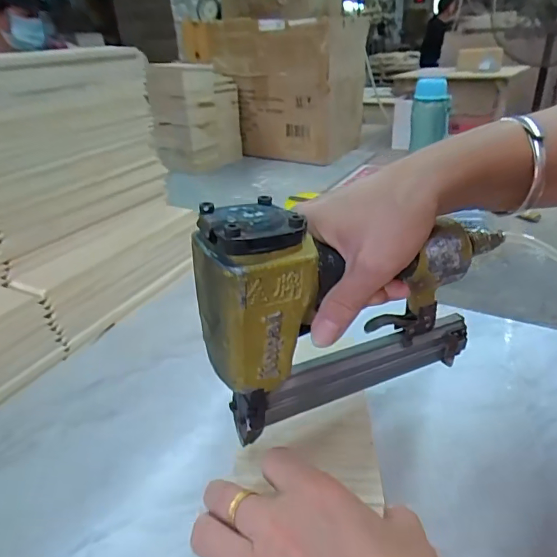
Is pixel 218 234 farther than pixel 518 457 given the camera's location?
No

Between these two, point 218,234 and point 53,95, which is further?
point 53,95

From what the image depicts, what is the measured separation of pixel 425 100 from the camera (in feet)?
3.25

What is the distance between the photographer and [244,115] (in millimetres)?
1266

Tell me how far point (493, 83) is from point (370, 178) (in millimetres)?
1335

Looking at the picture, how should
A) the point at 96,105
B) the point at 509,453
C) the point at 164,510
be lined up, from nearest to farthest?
the point at 164,510
the point at 509,453
the point at 96,105

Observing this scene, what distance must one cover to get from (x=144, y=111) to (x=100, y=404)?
15.85 inches

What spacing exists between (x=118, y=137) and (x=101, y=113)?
40 mm

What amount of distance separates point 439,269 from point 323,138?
1.04 metres

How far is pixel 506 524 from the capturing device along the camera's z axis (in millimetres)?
323

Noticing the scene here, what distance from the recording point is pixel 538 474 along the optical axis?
14.07 inches

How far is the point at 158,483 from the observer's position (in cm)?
36.5

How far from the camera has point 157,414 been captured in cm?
43.3

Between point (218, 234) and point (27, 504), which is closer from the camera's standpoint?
point (218, 234)

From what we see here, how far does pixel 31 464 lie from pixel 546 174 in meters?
0.46

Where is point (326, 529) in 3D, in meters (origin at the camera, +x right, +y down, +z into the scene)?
(0.023, 0.118, 0.206)

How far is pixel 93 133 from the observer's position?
1.829 ft

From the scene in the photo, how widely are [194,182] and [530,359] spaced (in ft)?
2.46

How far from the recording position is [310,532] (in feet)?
0.68

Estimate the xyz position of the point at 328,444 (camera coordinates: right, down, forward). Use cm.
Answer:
(3.6, 12.1, 32.0)

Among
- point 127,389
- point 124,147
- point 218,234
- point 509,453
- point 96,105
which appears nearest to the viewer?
point 218,234

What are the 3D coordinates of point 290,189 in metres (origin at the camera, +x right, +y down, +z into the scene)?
(0.030, -0.223, 1.092)

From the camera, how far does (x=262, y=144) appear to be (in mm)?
1279
